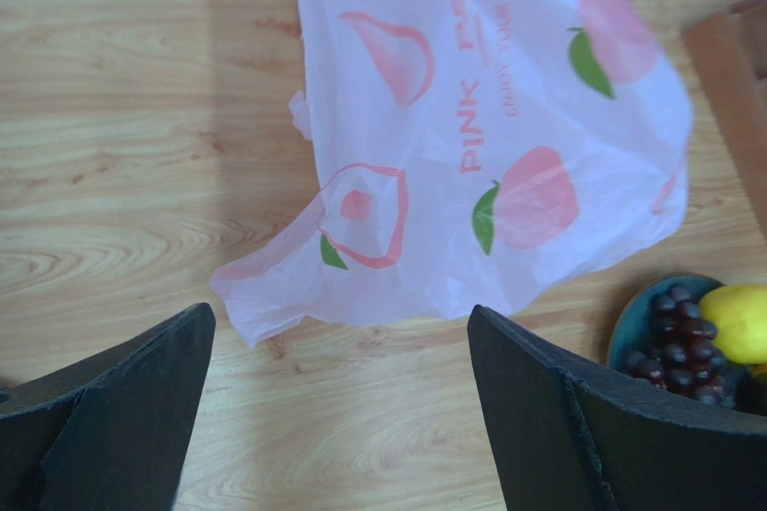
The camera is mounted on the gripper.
<question>How far should you strafe to line up with the crinkly translucent pink plastic bag at (496, 116)?
1) left 96 millimeters
2) right 96 millimeters</question>
<answer>2)</answer>
<question>would 300 millimeters of forward travel leave the gripper short of the crinkly translucent pink plastic bag at (496, 116)
1) Yes
2) No</question>
<answer>2)</answer>
